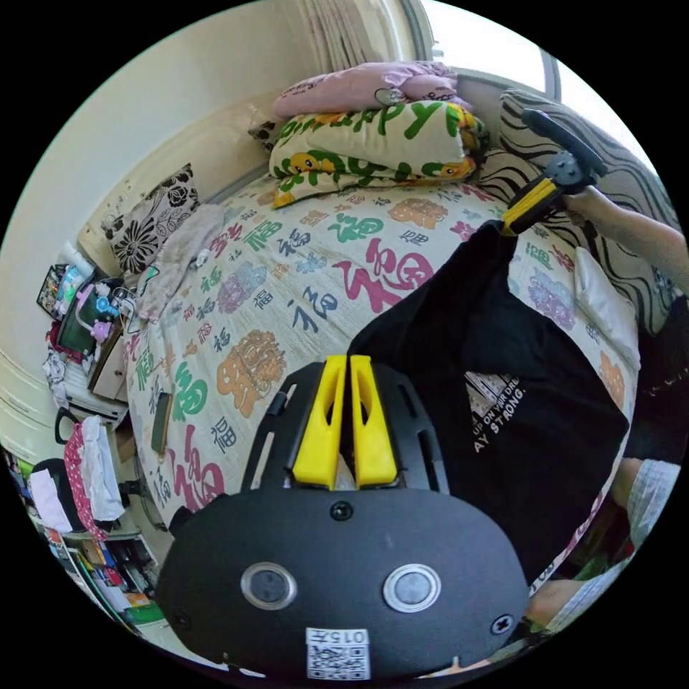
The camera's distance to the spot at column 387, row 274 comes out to 0.452m.
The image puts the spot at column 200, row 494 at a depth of 0.325m.
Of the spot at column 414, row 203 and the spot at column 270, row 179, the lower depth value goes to the spot at column 414, row 203.
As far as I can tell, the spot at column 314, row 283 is 0.484m from the camera.
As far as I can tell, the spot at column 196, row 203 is 0.814m from the camera.
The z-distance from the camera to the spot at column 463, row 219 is 0.509m.
